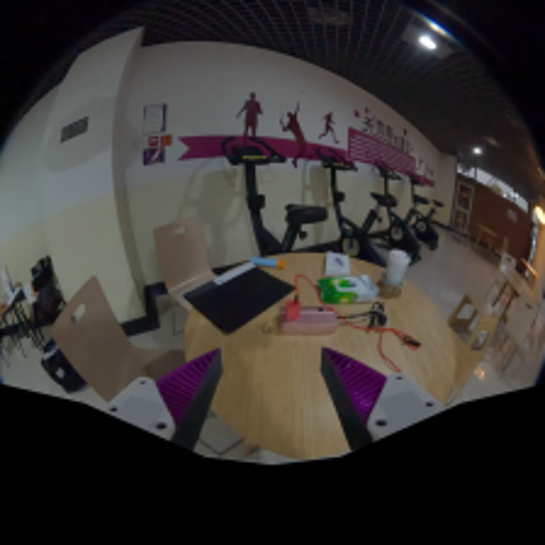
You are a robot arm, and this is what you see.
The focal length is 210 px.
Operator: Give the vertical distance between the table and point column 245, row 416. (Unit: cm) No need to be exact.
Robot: about 0 centimetres
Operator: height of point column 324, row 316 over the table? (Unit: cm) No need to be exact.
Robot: about 3 centimetres
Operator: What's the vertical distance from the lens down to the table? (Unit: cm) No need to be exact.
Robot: about 42 centimetres
